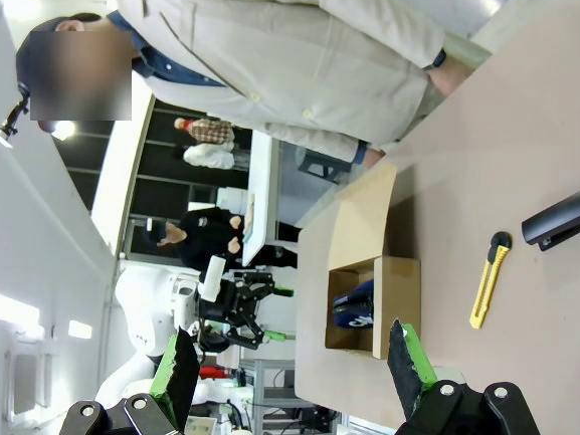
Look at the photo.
Check whether the distance from the camera to point (393, 238) is below 1300 millimeters. (yes/no)
Answer:
Yes.
I want to know how far point (59, 180) is from the camera. Answer in millimeters. A rough figure will do. Digits only.
Answer:
3028
distance camera point (542, 400)
Answer in millimeters. A rough figure will do. Digits only.
Answer:
336
What distance is point (349, 47) from the camera at in millimeters? A rough figure will do. Digits only.
Answer:
666
Let me know the depth of point (532, 303). Answer in millimeters. A rough figure will do. Digits only.
Answer:
393
Estimate the distance between the camera and point (25, 251). Answer in millimeters. A rough figure will do. Digits only.
Answer:
2438
What's the range from the camera to point (10, 364) in millimeters? A rough figure will do. Digits only.
Answer:
1983
